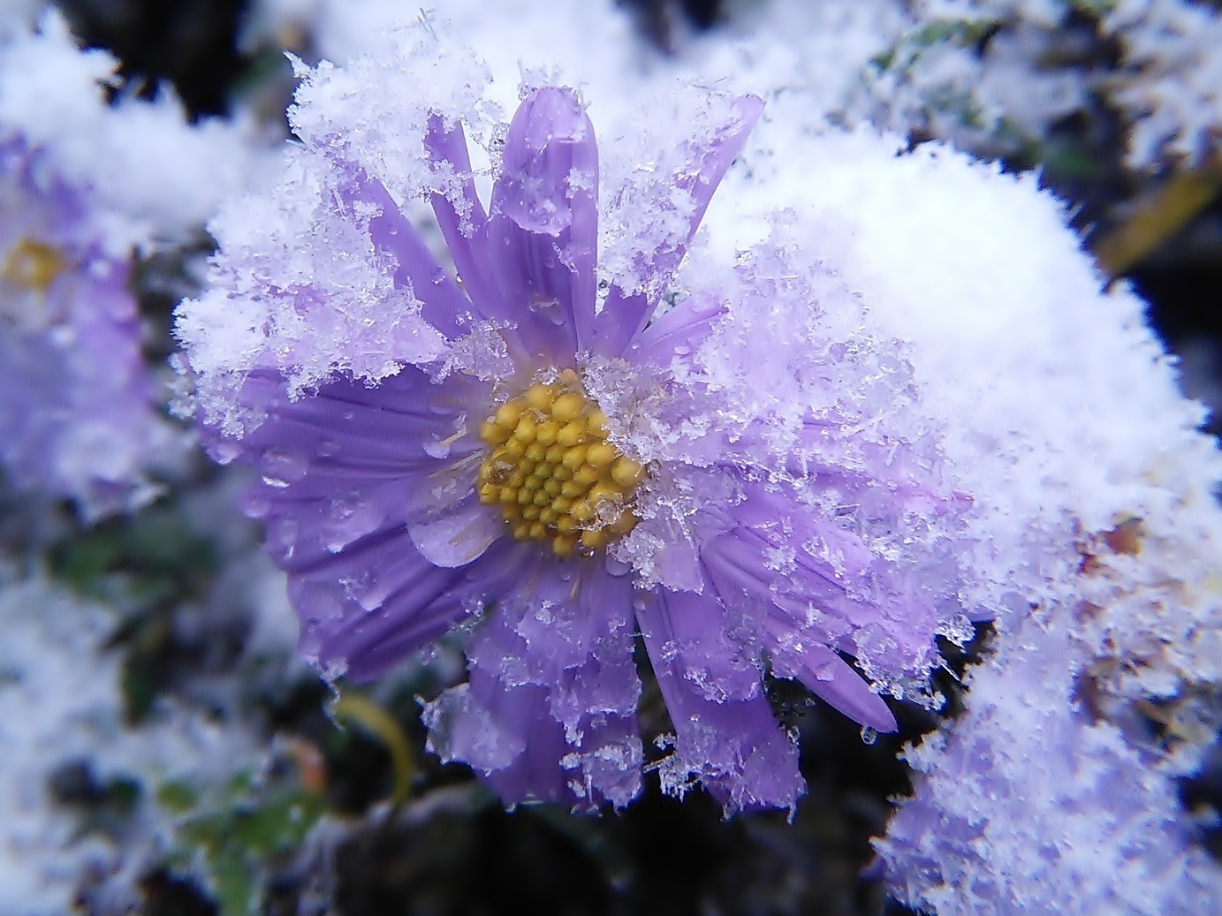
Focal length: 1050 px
i need the depth for the purple petal at x=546, y=223
Report lengths in meters. Just the number.
Answer: 0.042
the depth at the purple aster flower at x=567, y=452? Report lengths in meters. Just the number.
Answer: 0.048
What's the camera's distance to pixel x=793, y=390? Report lengths in meters. Just the number.
Answer: 0.043
Report the depth value at pixel x=1109, y=473. Report lengths in meters. Just the number.
Answer: 0.051
Give the depth of pixel x=905, y=434 relative to the camera. Report lengths in meters. Just the number.
Answer: 0.044
